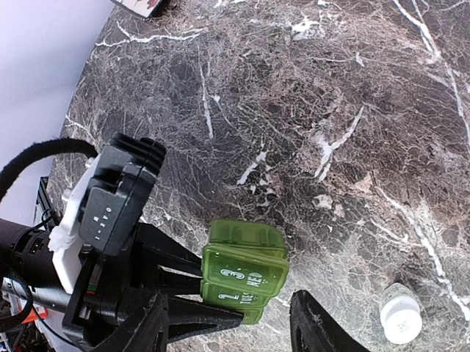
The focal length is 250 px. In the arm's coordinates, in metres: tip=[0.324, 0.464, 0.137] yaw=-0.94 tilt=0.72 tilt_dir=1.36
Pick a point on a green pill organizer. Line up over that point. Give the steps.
Green pill organizer: pixel (245, 265)
Spot straight below the gripper: (257, 283)
Gap right in the picture ≈ -0.003 m
Gap up in the picture ≈ 0.011 m
Picture right, in the arm's axes = (cos(yaw), sin(yaw)) = (cos(-0.94), sin(-0.94)) = (0.590, -0.808)
Picture up, in the arm's axes = (-sin(yaw), cos(yaw)) = (0.808, 0.590)
Move = gap right × picture right + gap up × picture up = -0.003 × (0.590, -0.808) + 0.011 × (0.808, 0.590) = (0.007, 0.009) m
Target = tip + move = (0.324, 0.464) + (0.007, 0.009) = (0.331, 0.473) m
Distance to move = √(0.007² + 0.009²) = 0.011 m
Lined up already (within 0.02 m)? 0.011 < 0.02, so yes
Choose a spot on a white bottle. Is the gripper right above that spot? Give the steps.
White bottle: pixel (400, 317)
Spot straight below the gripper: (257, 283)
Gap right in the picture ≈ 0.080 m
Gap up in the picture ≈ -0.033 m
Picture right, in the arm's axes = (cos(yaw), sin(yaw)) = (cos(-0.94), sin(-0.94)) = (0.590, -0.808)
Picture up, in the arm's axes = (-sin(yaw), cos(yaw)) = (0.808, 0.590)
Move = gap right × picture right + gap up × picture up = 0.080 × (0.590, -0.808) + (-0.033) × (0.808, 0.590) = (0.021, -0.084) m
Target = tip + move = (0.324, 0.464) + (0.021, -0.084) = (0.345, 0.380) m
Distance to move = √(0.021² + (-0.084)²) = 0.087 m
Lined up (within 0.02 m)? 0.087 ≥ 0.02, so no
